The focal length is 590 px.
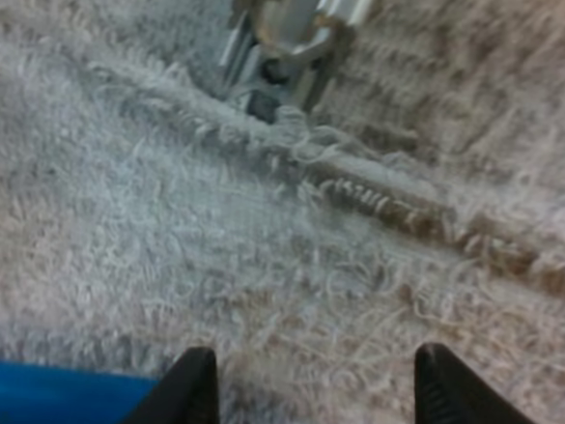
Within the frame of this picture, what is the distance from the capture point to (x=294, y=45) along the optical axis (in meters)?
0.116

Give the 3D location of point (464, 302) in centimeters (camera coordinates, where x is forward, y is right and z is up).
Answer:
(14.0, 4.3, -2.2)

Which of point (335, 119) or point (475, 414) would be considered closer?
point (475, 414)

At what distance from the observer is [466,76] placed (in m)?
0.133

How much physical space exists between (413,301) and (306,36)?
2.63 inches

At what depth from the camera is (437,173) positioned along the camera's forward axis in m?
0.136

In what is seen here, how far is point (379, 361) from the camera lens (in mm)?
143

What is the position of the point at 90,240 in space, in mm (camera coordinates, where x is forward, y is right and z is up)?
(141, -46, -7)

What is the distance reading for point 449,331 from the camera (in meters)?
0.141

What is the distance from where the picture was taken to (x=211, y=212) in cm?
13.9

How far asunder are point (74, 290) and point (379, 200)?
76mm

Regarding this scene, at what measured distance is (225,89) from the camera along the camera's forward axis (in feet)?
0.435

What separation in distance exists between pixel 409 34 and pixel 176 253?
7.3 centimetres

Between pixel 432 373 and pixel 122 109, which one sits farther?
pixel 122 109

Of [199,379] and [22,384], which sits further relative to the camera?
[22,384]

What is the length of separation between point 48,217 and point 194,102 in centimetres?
4.5

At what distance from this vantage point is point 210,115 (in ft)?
0.441

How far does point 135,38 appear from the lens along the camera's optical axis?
0.440 feet

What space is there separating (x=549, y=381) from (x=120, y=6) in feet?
0.437

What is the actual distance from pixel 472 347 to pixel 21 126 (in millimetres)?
118

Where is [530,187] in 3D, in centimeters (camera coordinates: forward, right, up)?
(13.5, 5.7, 0.6)
